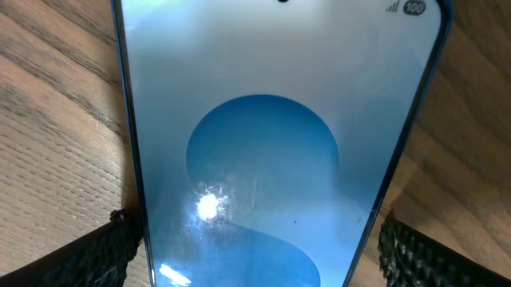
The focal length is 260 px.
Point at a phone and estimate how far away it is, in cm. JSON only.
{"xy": [275, 84], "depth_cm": 6.5}
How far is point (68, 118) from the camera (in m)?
0.08
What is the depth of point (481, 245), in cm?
9.8
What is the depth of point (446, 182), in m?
0.09
